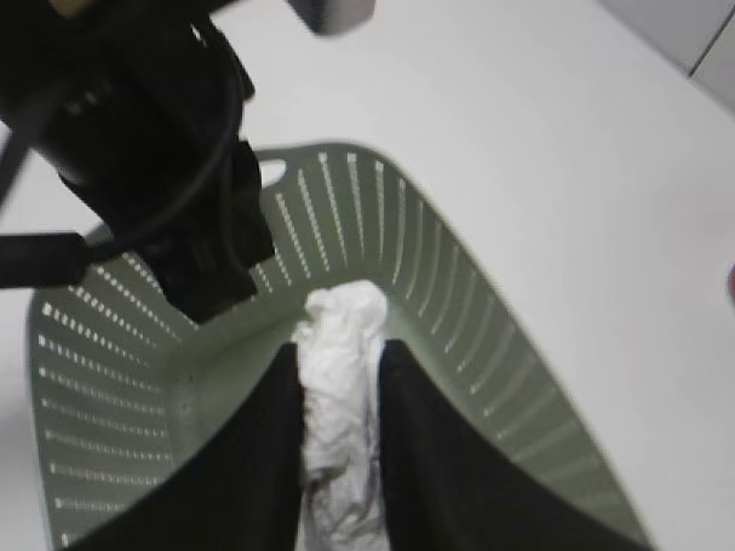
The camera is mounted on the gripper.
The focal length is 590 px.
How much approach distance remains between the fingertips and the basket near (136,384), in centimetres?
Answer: 13.2 centimetres in the pointing direction.
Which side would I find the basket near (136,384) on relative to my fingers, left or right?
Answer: Looks like left.
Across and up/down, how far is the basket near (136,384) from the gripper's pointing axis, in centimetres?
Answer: Shift 9.4 centimetres left and 9.0 centimetres down.
